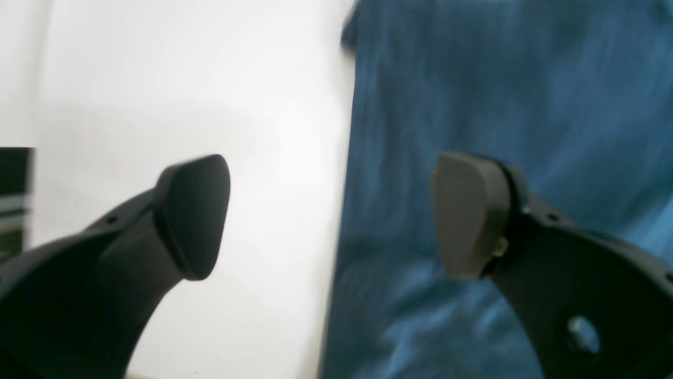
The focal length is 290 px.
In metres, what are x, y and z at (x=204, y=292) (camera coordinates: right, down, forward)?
(-0.111, 0.086, 0.246)

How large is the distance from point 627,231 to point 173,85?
32.7 centimetres

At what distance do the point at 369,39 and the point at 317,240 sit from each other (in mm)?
145

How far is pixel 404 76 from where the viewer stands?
194 mm

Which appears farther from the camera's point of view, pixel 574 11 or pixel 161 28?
pixel 161 28

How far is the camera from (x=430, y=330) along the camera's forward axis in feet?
0.667

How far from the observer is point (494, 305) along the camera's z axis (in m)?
0.192

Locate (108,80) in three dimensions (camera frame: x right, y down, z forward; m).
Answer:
(-0.185, -0.088, 0.237)

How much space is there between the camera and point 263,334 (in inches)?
9.29

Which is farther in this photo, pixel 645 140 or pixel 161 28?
pixel 161 28

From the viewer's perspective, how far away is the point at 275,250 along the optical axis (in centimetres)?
22.9

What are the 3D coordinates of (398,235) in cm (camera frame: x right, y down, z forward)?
(4.3, 3.2, 20.3)

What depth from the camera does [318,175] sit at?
8.55 inches

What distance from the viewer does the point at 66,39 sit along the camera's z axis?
24.8 centimetres

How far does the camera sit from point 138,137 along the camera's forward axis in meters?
0.239

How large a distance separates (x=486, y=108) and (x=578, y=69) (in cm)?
5.2

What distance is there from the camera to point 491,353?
7.68 inches

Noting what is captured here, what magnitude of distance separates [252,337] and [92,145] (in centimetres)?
20.6

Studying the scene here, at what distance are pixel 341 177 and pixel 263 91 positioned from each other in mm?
89

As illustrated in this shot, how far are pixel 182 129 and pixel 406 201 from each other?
0.184 meters
